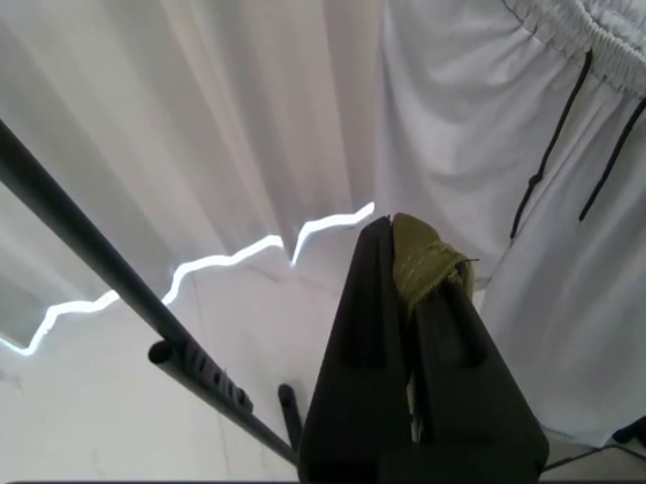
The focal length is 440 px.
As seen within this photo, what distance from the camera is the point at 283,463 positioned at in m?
1.032

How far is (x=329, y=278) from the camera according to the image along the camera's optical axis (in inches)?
51.40

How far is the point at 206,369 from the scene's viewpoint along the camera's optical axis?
1.694 ft

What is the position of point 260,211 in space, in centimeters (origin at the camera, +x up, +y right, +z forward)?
(8.6, -17.6, 127.5)

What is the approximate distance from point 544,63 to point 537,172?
0.310ft

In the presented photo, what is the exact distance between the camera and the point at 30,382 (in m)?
1.242

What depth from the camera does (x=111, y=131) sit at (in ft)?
3.141

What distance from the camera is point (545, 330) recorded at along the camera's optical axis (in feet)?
1.618

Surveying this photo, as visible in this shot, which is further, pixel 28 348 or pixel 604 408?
pixel 28 348

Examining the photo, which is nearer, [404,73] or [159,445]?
[404,73]

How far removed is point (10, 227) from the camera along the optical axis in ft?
3.433

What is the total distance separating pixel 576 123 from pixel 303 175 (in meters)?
0.966

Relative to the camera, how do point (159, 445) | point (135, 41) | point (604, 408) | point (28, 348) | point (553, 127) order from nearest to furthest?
point (553, 127) < point (604, 408) < point (135, 41) < point (159, 445) < point (28, 348)

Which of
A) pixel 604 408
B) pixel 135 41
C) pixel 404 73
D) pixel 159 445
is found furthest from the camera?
pixel 159 445

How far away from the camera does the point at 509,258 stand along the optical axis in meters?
0.451

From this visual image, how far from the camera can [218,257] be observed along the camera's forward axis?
4.520 feet

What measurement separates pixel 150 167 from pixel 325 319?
593 mm

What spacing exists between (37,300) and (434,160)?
4.152ft

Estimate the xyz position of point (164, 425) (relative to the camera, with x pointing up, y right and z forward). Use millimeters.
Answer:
(-461, -393, 1125)

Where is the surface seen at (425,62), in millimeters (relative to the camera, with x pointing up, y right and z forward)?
(156, 90, 376)

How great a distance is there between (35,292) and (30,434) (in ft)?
1.207

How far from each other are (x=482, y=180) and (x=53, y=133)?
864 millimetres

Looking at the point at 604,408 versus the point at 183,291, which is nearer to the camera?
the point at 604,408
